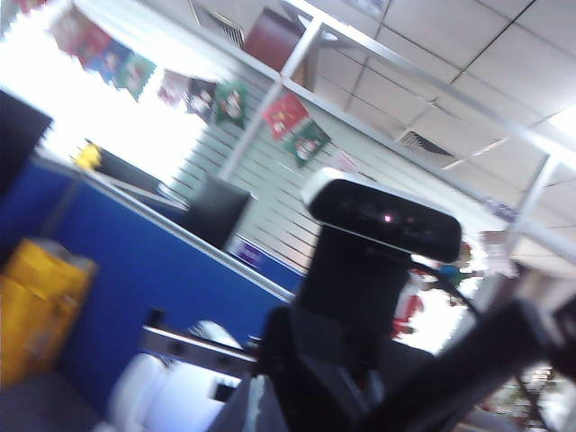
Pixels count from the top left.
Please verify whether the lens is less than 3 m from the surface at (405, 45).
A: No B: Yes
A: No
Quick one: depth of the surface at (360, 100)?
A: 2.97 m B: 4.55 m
B: 4.55 m
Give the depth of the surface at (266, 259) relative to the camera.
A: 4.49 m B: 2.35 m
B: 2.35 m
